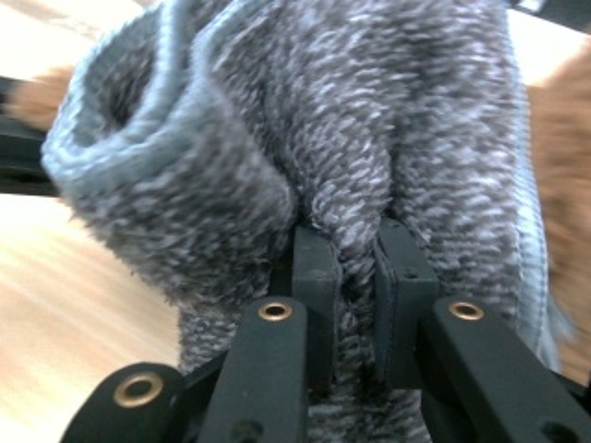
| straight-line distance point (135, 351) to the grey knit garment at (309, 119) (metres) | 0.170 |
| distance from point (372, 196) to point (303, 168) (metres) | 0.016 |
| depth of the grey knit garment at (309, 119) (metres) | 0.085 |
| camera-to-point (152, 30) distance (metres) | 0.085 |
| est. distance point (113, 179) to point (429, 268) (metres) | 0.060 |
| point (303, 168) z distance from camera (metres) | 0.089 |
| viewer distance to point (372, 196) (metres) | 0.089 |
